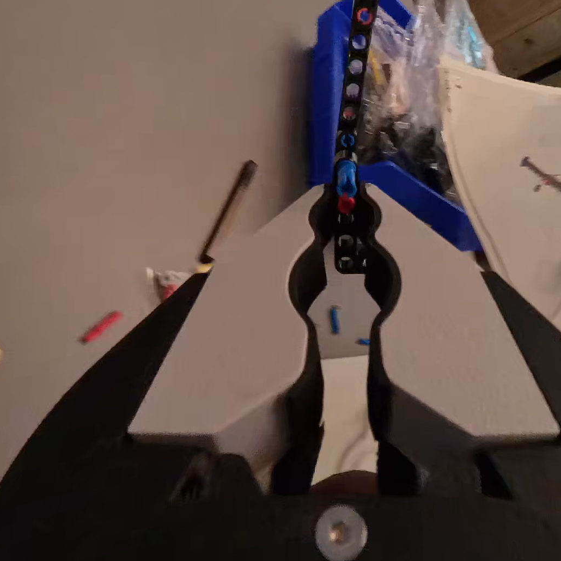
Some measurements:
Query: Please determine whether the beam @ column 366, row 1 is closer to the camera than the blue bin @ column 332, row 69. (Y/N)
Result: Y
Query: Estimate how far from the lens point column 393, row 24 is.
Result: 418 mm
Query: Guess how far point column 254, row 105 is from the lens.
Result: 396 mm
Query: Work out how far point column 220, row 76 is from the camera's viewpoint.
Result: 377 mm
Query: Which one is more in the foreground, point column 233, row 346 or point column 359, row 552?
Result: point column 359, row 552
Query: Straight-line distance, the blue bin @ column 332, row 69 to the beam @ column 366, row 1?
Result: 317 mm
